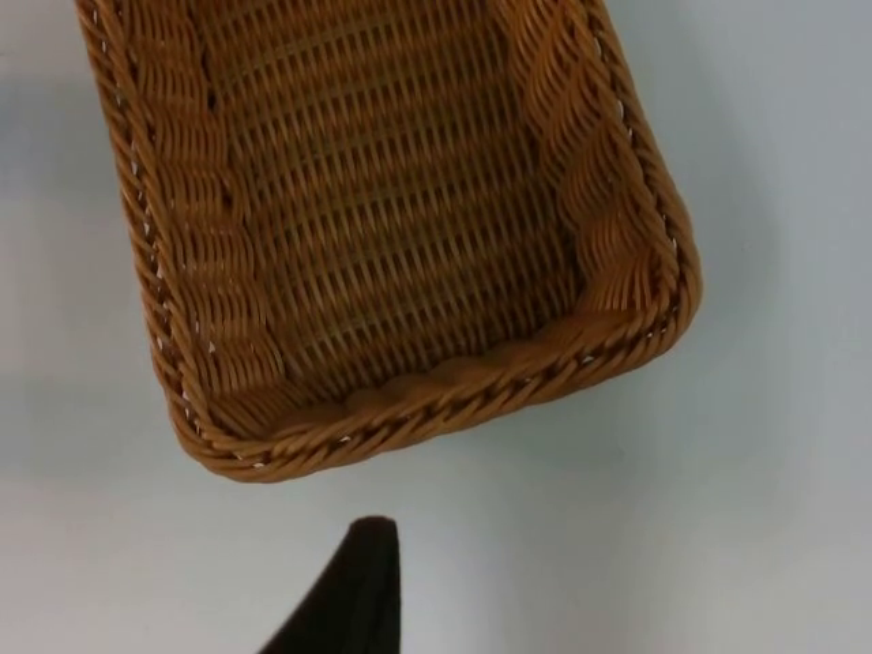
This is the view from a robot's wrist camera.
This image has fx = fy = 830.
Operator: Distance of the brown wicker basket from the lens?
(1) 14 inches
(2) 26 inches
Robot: 1
